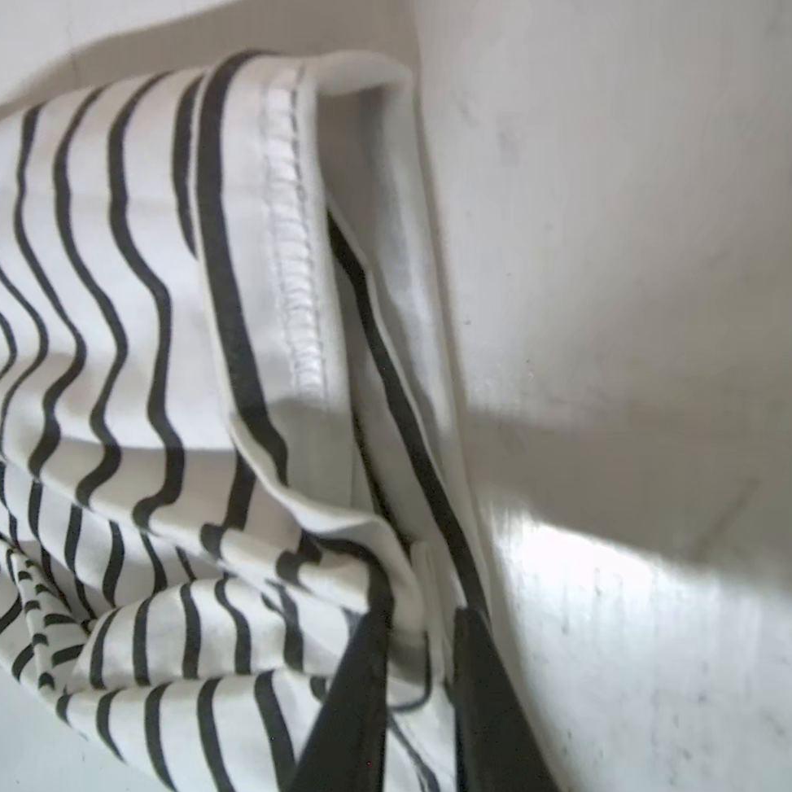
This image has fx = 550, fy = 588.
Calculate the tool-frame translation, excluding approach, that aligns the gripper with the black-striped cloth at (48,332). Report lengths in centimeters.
9.4 centimeters to the left, 2.5 centimeters up
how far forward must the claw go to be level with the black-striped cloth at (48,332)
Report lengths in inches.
2.5 inches
